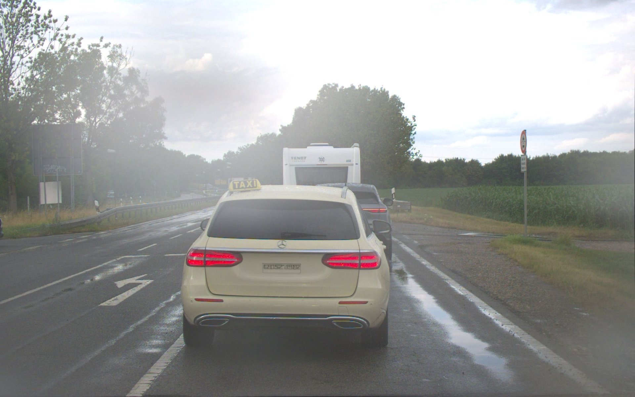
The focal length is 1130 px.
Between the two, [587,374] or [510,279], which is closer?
[587,374]

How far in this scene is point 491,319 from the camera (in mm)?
12472

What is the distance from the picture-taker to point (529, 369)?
9.28 meters

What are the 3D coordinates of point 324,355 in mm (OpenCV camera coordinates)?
(79, 1336, 9444)

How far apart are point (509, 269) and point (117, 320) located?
10632 mm

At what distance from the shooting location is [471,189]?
78920 millimetres

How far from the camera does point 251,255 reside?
9195 mm

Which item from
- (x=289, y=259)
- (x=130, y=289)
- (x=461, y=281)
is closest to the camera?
(x=289, y=259)

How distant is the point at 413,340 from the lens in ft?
36.0

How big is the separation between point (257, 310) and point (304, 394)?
3.52ft

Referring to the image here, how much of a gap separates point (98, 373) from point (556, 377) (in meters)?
3.61

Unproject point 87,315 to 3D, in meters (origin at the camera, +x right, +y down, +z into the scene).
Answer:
(-2.62, 1.38, 13.01)

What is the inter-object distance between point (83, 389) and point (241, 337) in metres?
1.39

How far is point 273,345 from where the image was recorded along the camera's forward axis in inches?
358

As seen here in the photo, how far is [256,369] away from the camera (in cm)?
915

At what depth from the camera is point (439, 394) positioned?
27.3 feet

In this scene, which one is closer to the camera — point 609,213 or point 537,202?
point 609,213

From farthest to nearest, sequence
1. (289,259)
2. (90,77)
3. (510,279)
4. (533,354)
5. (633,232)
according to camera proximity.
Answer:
(90,77)
(633,232)
(510,279)
(533,354)
(289,259)

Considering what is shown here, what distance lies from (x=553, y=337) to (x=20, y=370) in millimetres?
5410

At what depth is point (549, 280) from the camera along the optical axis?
19.1 meters

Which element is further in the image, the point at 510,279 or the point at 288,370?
the point at 510,279

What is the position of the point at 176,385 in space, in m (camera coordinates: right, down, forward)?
(-1.06, 1.45, 8.66)

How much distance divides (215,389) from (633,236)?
30.8 meters
